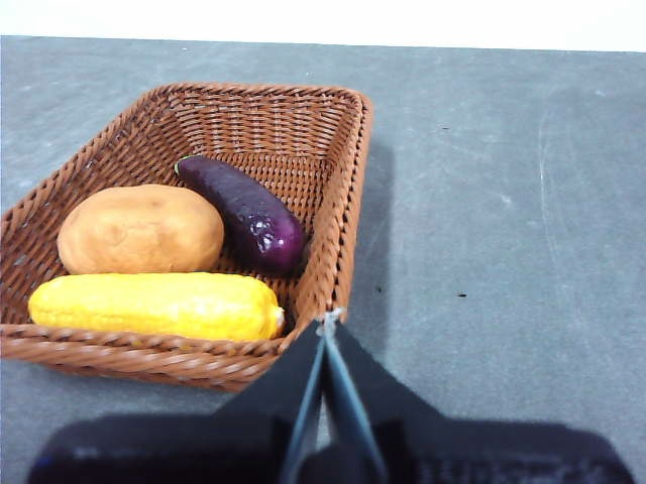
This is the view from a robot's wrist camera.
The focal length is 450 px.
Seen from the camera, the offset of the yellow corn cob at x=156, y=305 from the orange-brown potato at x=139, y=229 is 0.017 m right, 0.036 m down and 0.022 m back.
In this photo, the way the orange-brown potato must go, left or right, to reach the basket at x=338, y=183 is right.
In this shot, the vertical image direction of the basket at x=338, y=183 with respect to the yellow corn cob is up.
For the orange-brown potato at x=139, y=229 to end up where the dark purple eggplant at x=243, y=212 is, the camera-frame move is 0.046 m right, 0.011 m up and 0.037 m forward.
